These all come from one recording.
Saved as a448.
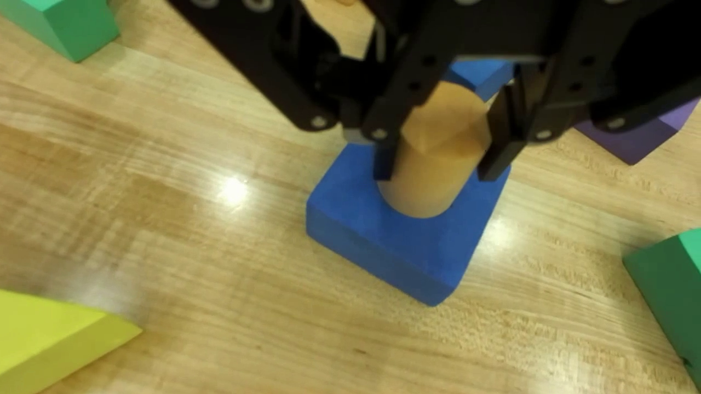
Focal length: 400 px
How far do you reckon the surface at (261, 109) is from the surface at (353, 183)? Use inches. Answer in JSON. {"answer_in": 3.9}
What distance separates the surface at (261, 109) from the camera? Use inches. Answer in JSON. {"answer_in": 10.1}
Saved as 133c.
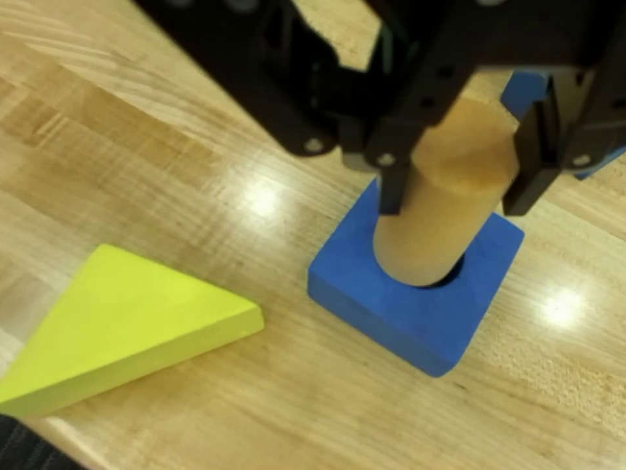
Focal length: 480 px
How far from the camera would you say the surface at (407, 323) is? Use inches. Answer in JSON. {"answer_in": 7.8}
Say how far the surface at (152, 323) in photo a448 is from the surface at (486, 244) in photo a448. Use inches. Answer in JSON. {"answer_in": 7.3}
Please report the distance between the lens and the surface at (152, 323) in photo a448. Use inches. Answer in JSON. {"answer_in": 7.6}
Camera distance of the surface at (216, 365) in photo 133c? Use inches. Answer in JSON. {"answer_in": 8.9}
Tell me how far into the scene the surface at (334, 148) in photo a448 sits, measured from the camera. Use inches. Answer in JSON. {"answer_in": 9.8}
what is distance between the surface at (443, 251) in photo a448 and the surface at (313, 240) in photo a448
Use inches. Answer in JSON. {"answer_in": 2.9}
